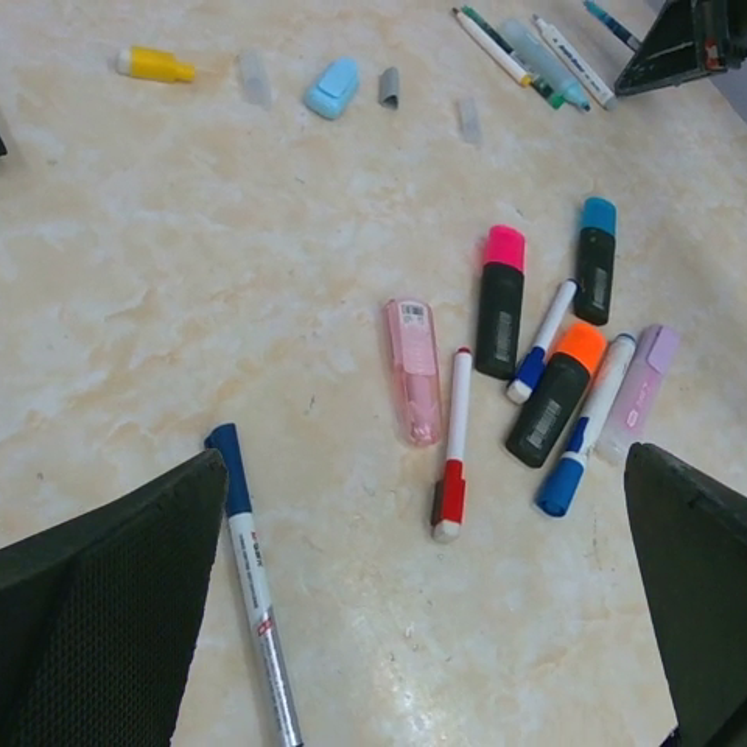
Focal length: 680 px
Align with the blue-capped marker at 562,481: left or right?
It's right for the blue-capped marker at 562,481.
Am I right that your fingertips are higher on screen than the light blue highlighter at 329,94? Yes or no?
No.
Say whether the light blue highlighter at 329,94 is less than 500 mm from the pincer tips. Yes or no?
yes
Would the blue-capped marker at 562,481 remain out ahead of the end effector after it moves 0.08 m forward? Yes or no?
yes
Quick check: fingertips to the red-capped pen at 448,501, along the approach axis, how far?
It's 8.2 cm.
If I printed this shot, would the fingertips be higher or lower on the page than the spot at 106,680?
The fingertips are higher in the shot.
